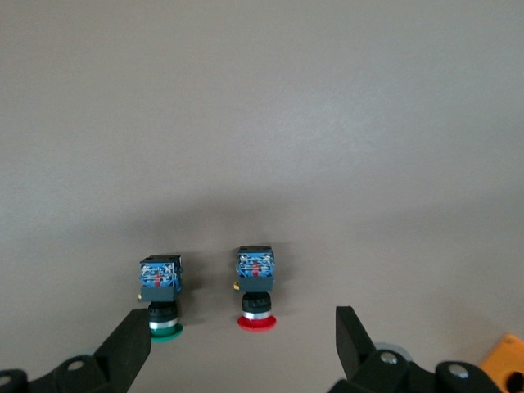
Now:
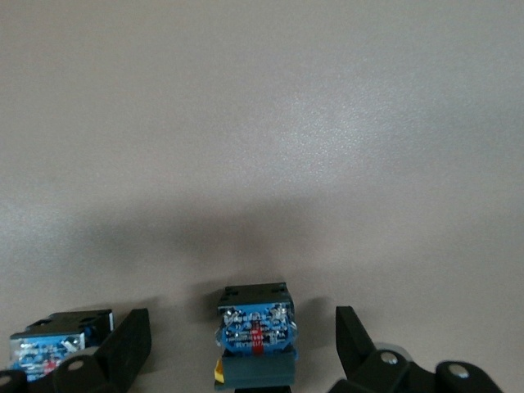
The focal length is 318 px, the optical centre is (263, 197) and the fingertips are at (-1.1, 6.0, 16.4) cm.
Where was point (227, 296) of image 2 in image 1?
[241, 250]
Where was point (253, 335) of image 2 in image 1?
[253, 267]
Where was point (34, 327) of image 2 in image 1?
[147, 259]
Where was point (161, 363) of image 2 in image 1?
[205, 283]
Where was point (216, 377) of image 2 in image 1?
[235, 287]
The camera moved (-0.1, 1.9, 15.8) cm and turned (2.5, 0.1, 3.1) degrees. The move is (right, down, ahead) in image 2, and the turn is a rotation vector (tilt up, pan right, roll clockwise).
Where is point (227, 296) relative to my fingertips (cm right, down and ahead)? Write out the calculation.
Same point in image 1: (241, 250)
Lens distortion: small
With the camera's turn undone = (241, 250) rotated by (-2.5, -0.1, -3.1) degrees = (244, 266)
Disparity in y = 266 - 296 = -30 px
Pixels from centre = 266 - 197 = 69 px
Depth = (focal length * move down - pixels from centre * move ahead) / disparity = (318 * 1.9 - 69 * 15.8) / (-30) = (604.2 - 1090.2) / (-30) = -486 / (-30) = 16.2 cm
Right of the camera = (x - centre x) * depth / focal length = (227 - 263) * 16.2 / 318 = -1.8 cm
Down from the camera = (y - centre y) * depth / focal length = (296 - 197) * 16.2 / 318 = 5.0 cm
Offset = (right, down, depth) - fingertips = (-1.8, 5.0, 16.2) - (-1.1, 6.0, 16.4) = (-0.7, -1.0, -0.2) cm
Between the fingers? yes
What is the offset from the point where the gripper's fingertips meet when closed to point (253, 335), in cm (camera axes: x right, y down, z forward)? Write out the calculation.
Same point in image 1: (253, 267)
Lens distortion: small
With the camera's turn undone = (253, 267) rotated by (-2.5, -0.1, -3.1) degrees = (257, 282)
Disparity in y = 282 - 335 = -53 px
Pixels from centre = 282 - 197 = 85 px
Depth = (focal length * move down - pixels from centre * move ahead) / disparity = (318 * 1.9 - 85 * 15.8) / (-53) = (604.2 - 1343) / (-53) = -738.8 / (-53) = 13.9 cm
Right of the camera = (x - centre x) * depth / focal length = (253 - 263) * 13.9 / 318 = -0.4 cm
Down from the camera = (y - centre y) * depth / focal length = (335 - 197) * 13.9 / 318 = 6.0 cm
Offset = (right, down, depth) - fingertips = (-0.4, 6.0, 13.9) - (-1.1, 6.0, 16.4) = (0.7, 0.0, -2.5) cm
Between the fingers? yes
